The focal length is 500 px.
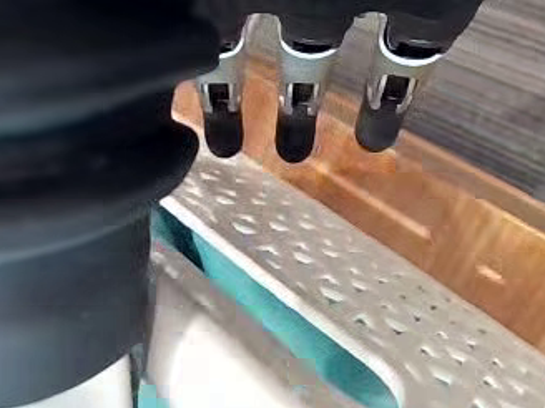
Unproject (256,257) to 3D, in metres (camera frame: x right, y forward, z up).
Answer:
(-0.005, 0.165, -0.018)

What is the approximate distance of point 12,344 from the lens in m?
0.061

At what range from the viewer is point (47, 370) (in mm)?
65

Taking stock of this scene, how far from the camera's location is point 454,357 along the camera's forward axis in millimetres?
139

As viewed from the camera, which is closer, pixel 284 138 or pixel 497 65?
pixel 284 138

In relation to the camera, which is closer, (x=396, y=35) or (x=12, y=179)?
(x=12, y=179)

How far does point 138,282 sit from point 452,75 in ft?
2.001

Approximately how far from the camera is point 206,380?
0.313ft

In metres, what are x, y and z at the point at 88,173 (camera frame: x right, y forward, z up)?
(-0.020, 0.055, 0.003)

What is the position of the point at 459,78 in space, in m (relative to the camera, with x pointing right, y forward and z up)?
(0.229, 0.603, 0.153)

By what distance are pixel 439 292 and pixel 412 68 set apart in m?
0.094

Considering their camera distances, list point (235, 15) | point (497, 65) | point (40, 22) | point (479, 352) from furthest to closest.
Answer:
point (497, 65)
point (479, 352)
point (235, 15)
point (40, 22)

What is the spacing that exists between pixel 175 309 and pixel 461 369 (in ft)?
0.259

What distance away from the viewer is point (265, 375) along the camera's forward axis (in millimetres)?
92

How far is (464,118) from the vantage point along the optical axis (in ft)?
1.980

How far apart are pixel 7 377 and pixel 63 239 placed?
2.2 centimetres

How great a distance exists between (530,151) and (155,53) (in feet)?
1.955

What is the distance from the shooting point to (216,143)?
0.193 meters

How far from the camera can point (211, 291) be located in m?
0.106

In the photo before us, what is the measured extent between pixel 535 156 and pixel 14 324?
0.602 meters

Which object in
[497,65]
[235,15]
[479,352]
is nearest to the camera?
[235,15]

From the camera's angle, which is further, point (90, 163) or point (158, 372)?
point (158, 372)

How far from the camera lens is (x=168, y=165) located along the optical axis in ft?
0.211
